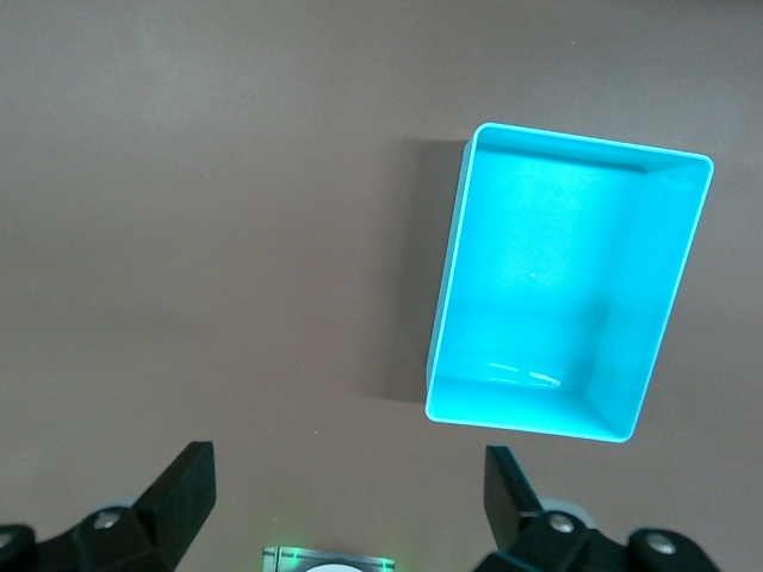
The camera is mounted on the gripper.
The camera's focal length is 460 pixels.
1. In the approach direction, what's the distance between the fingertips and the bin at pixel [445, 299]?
13.3 inches
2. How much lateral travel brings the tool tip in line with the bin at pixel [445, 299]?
3.1 inches right
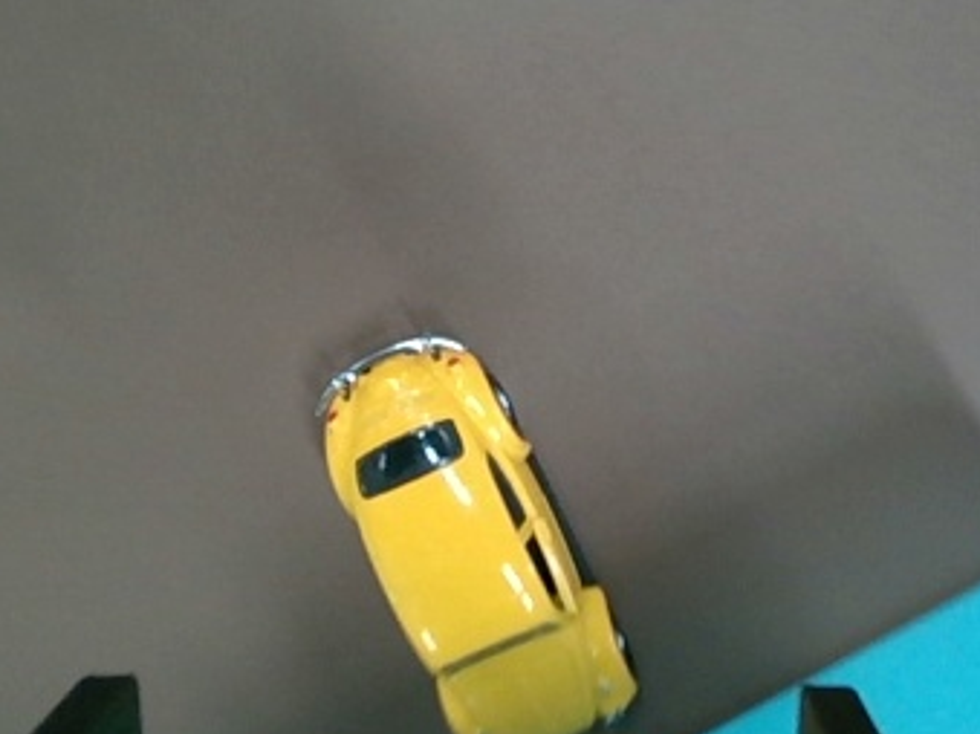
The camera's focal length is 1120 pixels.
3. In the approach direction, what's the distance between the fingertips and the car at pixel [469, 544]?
3.8 inches
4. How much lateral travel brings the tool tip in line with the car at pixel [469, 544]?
0.3 inches left
